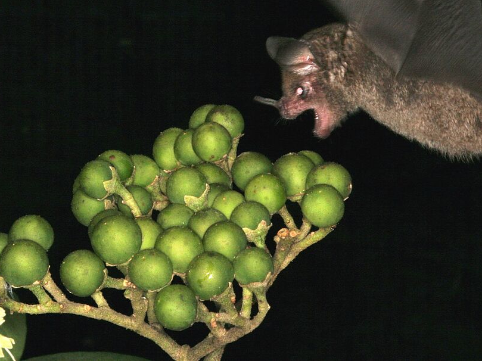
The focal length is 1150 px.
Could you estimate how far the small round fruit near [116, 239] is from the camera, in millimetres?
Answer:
Maybe 269 millimetres.
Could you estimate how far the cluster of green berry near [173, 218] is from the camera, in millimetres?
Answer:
Maybe 283 millimetres.
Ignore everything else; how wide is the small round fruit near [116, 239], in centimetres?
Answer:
I'd put it at 1.2 centimetres.
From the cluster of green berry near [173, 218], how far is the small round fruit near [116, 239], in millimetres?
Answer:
About 19 millimetres, straight-line.
